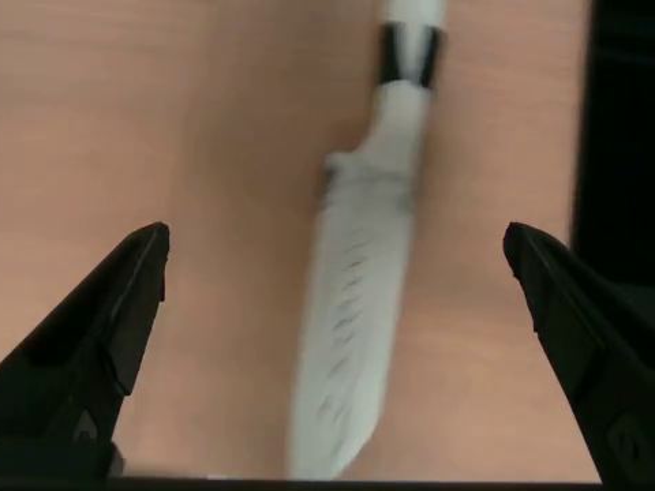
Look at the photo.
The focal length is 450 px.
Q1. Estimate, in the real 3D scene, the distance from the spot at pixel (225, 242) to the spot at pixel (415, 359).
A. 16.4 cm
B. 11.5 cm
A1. B

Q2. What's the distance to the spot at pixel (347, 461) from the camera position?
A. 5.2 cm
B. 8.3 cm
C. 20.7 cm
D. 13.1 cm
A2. C

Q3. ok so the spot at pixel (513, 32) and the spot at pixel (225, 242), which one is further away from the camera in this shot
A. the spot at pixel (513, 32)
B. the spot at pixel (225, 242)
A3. A

